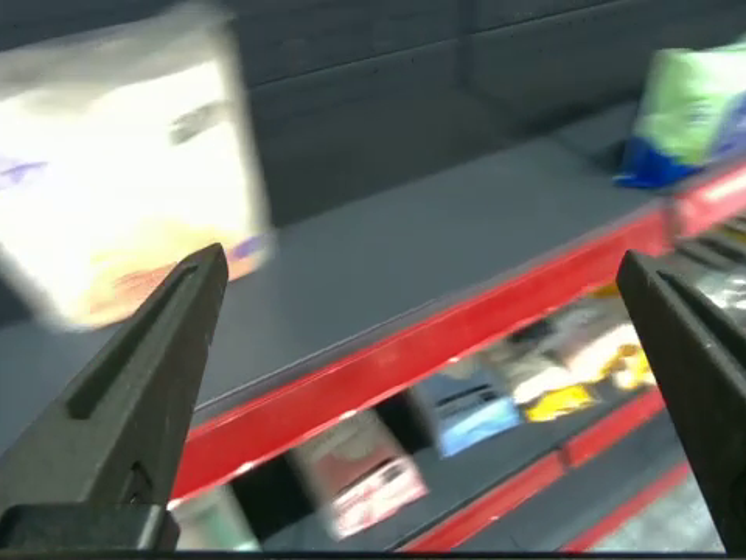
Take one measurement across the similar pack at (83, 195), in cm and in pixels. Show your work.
Physical size ≈ 17.6 cm
Opposite edges: (52, 41), (110, 322)
Apparent size = √((110 - 52)² + (322 - 41)²) = 287 px
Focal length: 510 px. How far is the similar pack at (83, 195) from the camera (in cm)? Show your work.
Distance = focal length × physical size / apparent size = 510 × 17.6 / 287 = 31.3 cm
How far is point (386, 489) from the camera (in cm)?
65.4
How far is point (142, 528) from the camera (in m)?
0.06
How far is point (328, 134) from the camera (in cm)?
54.8
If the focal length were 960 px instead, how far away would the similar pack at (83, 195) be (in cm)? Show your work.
Distance = focal length × physical size / apparent size = 960 × 17.6 / 287 = 58.9 cm
